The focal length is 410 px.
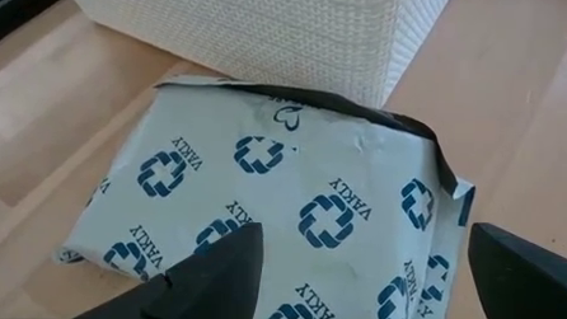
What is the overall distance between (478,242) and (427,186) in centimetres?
9.9

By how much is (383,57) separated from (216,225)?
4.71 inches

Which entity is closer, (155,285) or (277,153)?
(155,285)

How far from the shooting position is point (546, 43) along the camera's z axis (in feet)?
0.940

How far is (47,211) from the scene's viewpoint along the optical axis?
0.841 feet

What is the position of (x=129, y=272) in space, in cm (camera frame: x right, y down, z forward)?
(-7.1, 5.3, 19.5)

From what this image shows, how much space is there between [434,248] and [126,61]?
25.9 centimetres

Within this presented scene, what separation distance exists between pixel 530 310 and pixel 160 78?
28.7cm

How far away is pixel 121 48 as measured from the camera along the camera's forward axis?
334 millimetres

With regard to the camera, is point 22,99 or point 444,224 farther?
point 22,99

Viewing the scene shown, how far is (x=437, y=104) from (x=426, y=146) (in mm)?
83

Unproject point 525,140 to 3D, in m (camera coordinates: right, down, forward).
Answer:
(0.150, -0.012, 0.243)

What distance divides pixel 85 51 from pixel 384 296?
11.66 inches

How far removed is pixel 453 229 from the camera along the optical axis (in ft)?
0.702

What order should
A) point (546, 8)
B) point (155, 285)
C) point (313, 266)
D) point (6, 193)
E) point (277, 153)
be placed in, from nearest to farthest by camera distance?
point (155, 285) → point (313, 266) → point (277, 153) → point (6, 193) → point (546, 8)

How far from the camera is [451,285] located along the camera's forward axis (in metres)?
0.200

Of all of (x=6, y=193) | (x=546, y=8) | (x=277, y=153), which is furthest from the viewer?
(x=546, y=8)

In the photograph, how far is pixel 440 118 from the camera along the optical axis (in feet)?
0.853

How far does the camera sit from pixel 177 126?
0.222m

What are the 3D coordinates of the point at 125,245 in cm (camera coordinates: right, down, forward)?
(-7.3, 4.1, 19.7)

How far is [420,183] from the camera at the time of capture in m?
0.188

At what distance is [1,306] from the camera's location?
0.739 feet

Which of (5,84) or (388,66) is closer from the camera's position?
(388,66)
